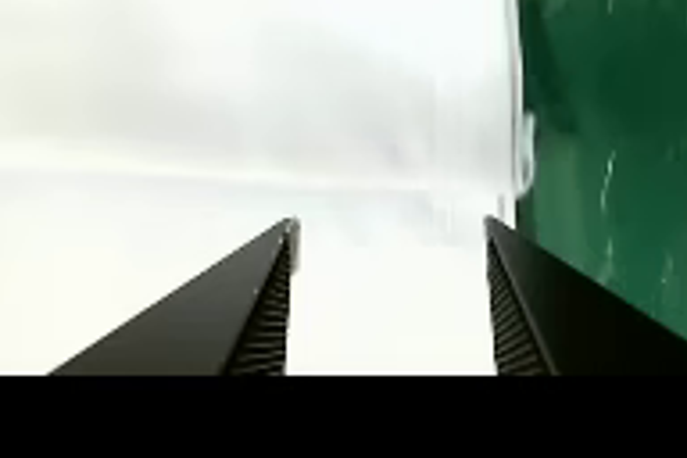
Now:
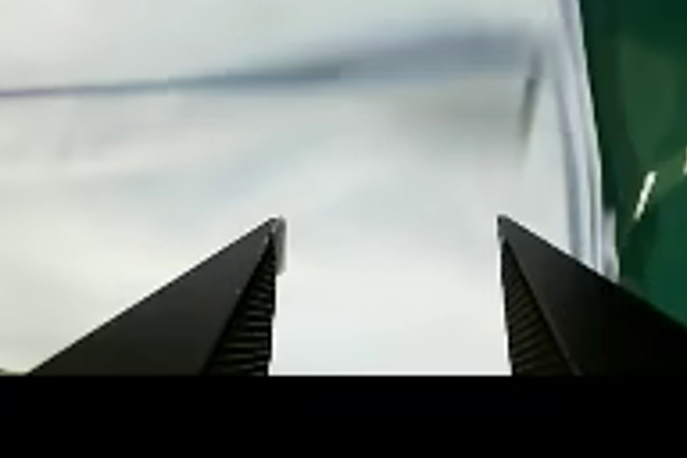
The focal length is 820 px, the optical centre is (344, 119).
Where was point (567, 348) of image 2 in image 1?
on the gripper
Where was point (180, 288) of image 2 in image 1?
on the gripper
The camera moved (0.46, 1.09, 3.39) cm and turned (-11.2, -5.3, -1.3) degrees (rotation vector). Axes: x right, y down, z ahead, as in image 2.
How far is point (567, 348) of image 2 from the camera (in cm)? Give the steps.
Same point in image 1: it moves with the camera, so can't triangulate
Depth by eye ≈ 12.1 cm
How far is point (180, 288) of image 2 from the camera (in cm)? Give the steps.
Same point in image 1: it moves with the camera, so can't triangulate
Depth by eye ≈ 13.2 cm
